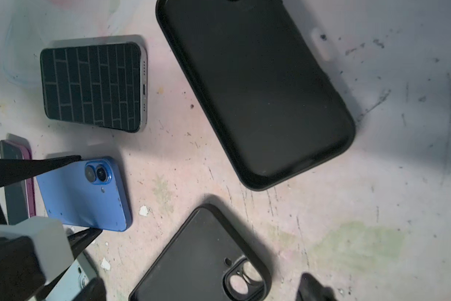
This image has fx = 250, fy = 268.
In the approach direction, what's the distance between the fingertips and the blue-edged phone?
A) 7cm
B) 15cm
B

How far past the fingertips, in the pointing direction, is the black case seen at 273,107?
A) 9cm
B) 18cm
C) 2cm
D) 4cm
A

Must the end effector translate rightward to align with the black case seen at 273,107?
A) No
B) Yes
B

